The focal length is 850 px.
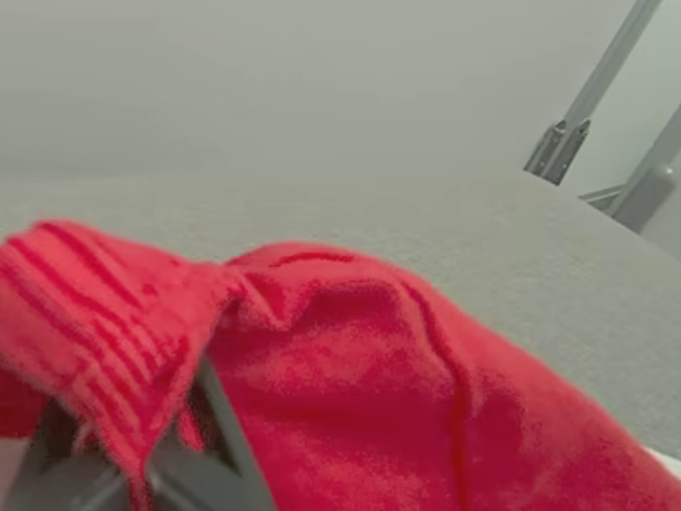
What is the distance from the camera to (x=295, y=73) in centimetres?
87.6

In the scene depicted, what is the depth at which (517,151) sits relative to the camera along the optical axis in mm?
1313

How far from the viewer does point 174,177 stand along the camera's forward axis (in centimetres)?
44.3

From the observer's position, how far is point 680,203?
1230 millimetres

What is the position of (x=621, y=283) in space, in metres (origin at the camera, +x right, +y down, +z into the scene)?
(0.154, 0.016, 0.525)

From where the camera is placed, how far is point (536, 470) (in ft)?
0.491

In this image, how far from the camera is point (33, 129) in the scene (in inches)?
27.11

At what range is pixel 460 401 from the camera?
0.138 meters

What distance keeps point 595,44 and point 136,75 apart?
0.758 meters

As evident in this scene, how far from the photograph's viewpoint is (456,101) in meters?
1.118

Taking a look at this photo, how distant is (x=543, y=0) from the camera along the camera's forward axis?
1115 mm

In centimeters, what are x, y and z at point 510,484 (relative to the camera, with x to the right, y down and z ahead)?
(2.7, 3.8, 14.7)

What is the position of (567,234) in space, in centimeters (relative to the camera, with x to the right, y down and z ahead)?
(13.4, -1.2, 56.2)
